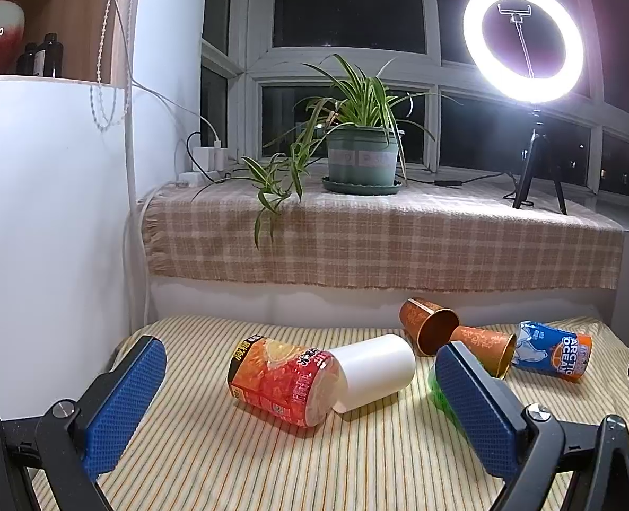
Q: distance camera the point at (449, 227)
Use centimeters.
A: 45.9
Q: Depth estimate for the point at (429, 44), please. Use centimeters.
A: 96.8
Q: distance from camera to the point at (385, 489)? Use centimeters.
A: 23.5
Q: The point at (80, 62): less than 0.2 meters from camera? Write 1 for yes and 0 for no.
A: 0
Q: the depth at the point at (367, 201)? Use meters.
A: 0.475
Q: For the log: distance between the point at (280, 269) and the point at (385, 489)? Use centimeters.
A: 34.4
